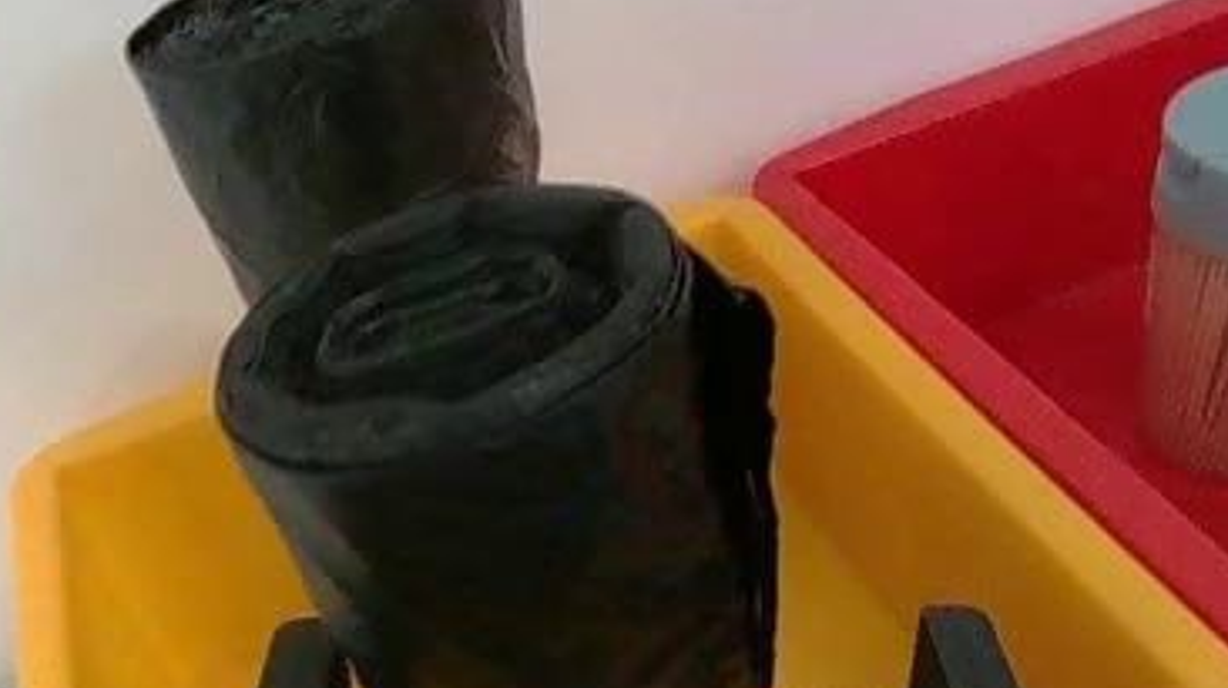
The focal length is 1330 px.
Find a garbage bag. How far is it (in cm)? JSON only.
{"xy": [333, 85], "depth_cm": 18.3}
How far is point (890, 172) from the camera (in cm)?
32.8
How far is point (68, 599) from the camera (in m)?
0.254
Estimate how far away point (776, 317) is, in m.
0.298
